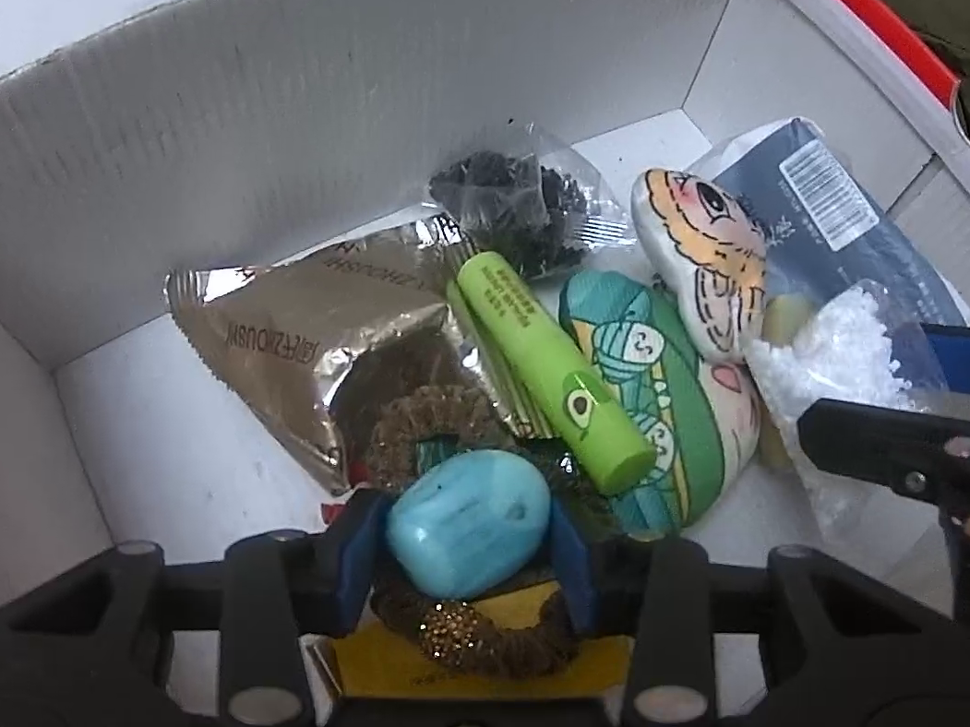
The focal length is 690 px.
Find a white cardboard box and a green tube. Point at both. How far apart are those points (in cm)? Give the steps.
White cardboard box: pixel (320, 89), depth ≈ 17.6 cm
Green tube: pixel (551, 375), depth ≈ 17.2 cm
Offset across the image ≈ 9.9 cm
Depth offset = 17.6 − 17.2 = 0.4 cm
Total distance = √(offset across the image² + depth offset²) = √(9.9² + 0.4²) = 9.9 cm
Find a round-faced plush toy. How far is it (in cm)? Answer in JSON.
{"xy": [708, 264], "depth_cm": 17.6}
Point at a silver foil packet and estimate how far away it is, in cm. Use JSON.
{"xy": [311, 338], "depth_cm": 17.1}
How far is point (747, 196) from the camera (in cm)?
20.8
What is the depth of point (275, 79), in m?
0.165
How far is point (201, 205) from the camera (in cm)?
18.6
